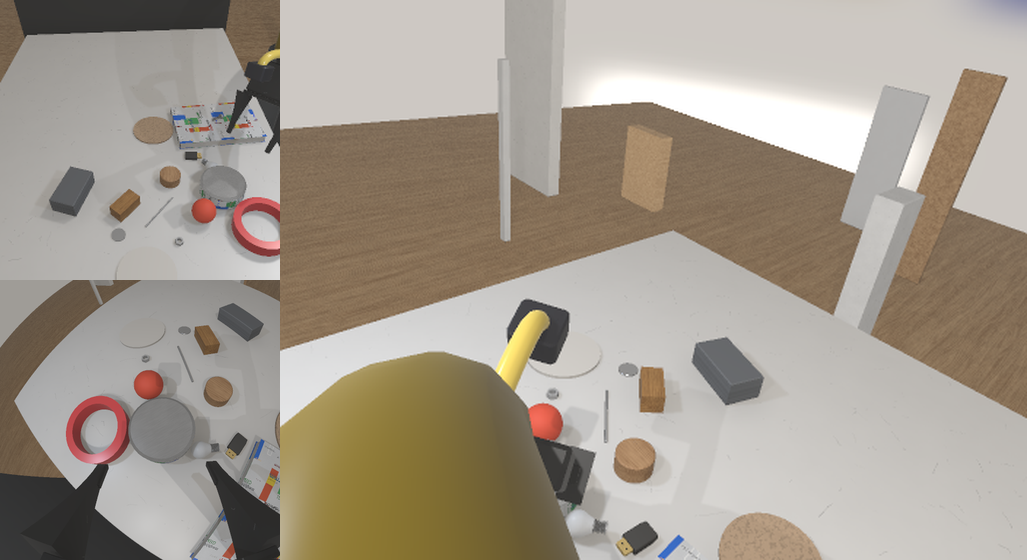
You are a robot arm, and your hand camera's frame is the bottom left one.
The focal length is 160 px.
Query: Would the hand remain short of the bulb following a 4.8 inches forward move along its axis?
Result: no
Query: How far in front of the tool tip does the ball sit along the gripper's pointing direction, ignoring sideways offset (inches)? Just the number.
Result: 4.6
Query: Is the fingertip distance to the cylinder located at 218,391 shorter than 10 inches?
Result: yes
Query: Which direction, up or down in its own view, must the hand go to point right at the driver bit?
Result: up
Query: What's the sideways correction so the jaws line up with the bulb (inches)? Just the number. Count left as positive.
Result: -2.3
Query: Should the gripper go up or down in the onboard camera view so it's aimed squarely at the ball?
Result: up
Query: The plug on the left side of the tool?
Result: no
